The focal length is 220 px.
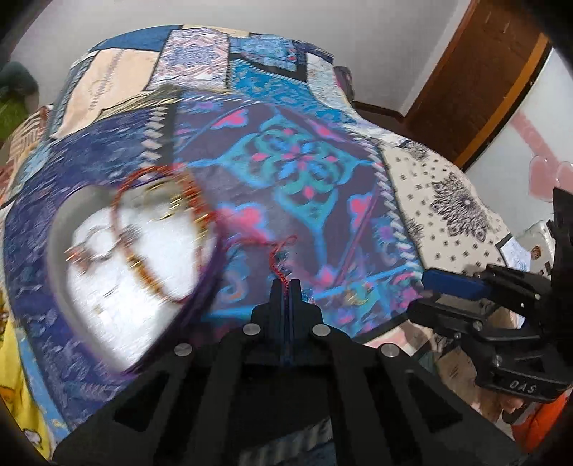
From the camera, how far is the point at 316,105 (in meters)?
0.430

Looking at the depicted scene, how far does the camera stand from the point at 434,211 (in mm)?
213

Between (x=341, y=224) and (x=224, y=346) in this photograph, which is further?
(x=341, y=224)

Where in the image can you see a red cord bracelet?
[274,260]

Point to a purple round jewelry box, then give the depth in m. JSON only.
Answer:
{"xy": [136, 265], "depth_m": 0.084}

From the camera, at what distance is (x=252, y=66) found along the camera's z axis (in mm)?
414

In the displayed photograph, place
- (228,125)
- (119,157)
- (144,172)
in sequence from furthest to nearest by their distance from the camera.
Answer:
(228,125) > (119,157) > (144,172)

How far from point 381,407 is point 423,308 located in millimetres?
79

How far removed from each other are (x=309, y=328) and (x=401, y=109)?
2346 millimetres

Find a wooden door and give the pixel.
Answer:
(476,79)

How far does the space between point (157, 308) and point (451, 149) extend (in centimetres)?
197.5

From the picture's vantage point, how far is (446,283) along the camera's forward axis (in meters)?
0.127

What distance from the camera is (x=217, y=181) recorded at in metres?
0.141

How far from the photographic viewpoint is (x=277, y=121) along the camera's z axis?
0.590 ft

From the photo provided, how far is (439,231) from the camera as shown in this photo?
0.197m

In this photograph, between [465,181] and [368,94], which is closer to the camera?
[465,181]

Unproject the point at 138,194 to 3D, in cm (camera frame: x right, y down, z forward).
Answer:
(-8.2, -2.0, 9.9)

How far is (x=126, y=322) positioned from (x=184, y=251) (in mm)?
45

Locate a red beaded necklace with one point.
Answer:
(157, 229)

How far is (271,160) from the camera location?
0.156 m

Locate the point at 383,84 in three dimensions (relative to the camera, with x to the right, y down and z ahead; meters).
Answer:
(0.816, -1.247, 1.440)
